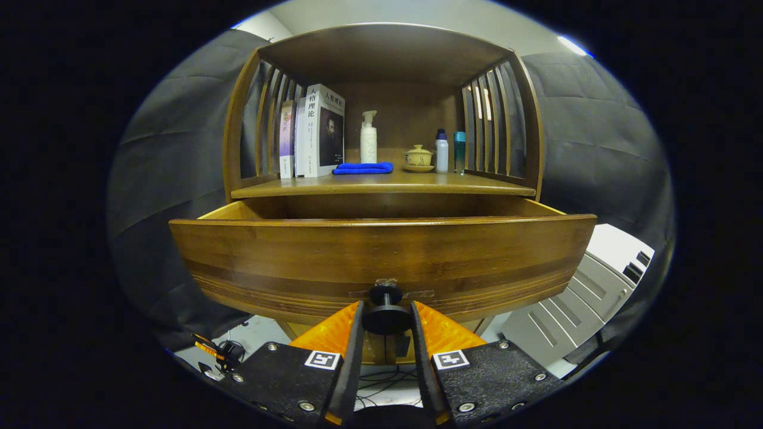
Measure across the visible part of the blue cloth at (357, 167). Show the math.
Real size ≈ 13.4 cm
Endpoints: (335, 168), (393, 167)
Size in pixels = √((393 - 335)² + (168 - 167)²) = 58 px
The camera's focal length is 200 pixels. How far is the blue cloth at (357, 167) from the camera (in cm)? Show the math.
Depth = focal length × real size / size in pixels = 200 × 13.4 / 58 = 46.2 cm
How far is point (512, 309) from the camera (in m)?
0.17
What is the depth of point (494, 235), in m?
0.14
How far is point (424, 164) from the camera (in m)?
0.46
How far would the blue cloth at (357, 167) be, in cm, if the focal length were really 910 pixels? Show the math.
Depth = focal length × real size / size in pixels = 910 × 13.4 / 58 = 210.2 cm
